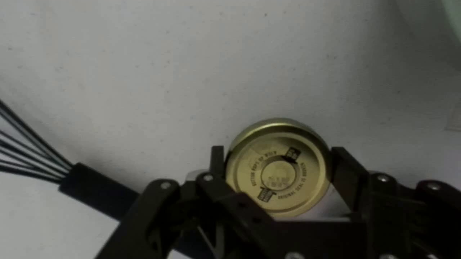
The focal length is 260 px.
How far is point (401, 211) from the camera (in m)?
0.09
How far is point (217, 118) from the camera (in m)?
0.17
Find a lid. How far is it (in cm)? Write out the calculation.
Pixel: (279, 174)
Opposite edges: (238, 134), (323, 195)
Size in pixels = √((323 − 238)² + (195 − 134)²) = 105 px
Actual size ≈ 6.8 cm
Distance = focal length × actual size ÷ size in pixels = 260 × 6.8 ÷ 105 = 16.8 cm
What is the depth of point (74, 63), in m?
0.16
